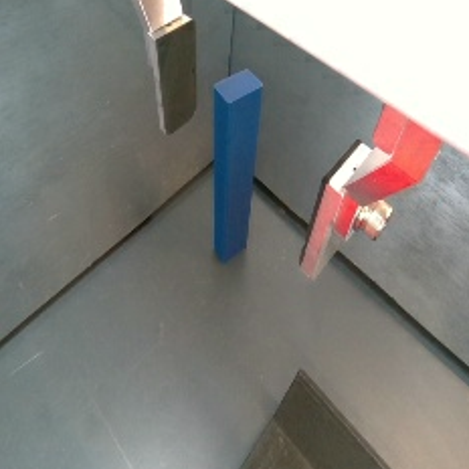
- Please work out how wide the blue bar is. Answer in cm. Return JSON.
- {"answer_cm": 3.4}
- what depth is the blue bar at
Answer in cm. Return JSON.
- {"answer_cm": 22.4}
